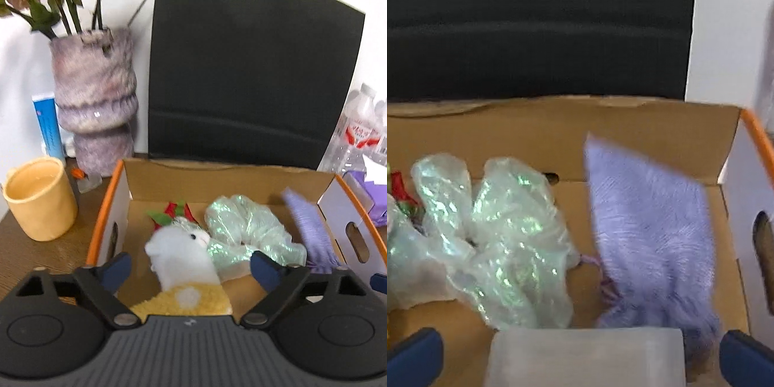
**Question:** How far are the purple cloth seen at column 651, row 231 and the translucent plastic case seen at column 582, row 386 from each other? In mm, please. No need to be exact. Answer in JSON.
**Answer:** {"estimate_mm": 122}

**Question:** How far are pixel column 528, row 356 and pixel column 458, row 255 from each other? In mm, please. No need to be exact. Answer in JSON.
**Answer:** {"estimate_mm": 76}

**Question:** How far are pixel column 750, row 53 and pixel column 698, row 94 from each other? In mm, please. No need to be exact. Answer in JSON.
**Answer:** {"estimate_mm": 68}

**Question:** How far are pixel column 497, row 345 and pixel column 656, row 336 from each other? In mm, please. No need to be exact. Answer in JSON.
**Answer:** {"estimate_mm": 69}

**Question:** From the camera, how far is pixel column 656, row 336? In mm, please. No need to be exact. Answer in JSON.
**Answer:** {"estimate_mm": 167}

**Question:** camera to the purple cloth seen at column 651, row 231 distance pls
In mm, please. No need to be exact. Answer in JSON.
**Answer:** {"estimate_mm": 256}

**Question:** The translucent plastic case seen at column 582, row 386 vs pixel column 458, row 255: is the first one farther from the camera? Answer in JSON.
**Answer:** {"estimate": false}

